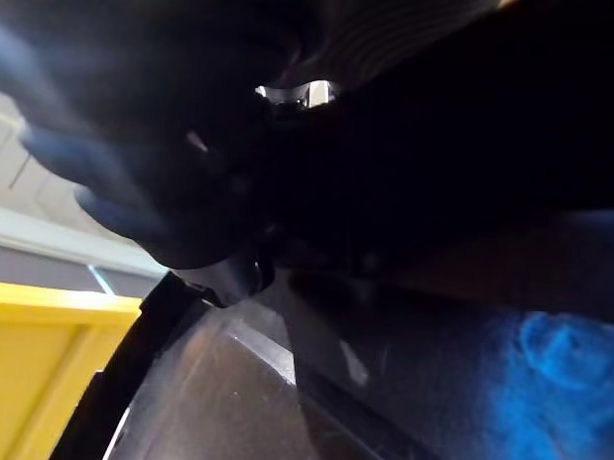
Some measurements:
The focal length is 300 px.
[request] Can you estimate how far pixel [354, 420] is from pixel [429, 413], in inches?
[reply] 0.7
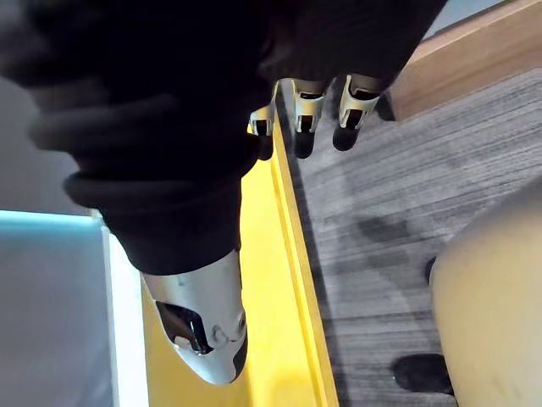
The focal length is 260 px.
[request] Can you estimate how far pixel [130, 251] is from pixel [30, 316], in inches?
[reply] 36.6
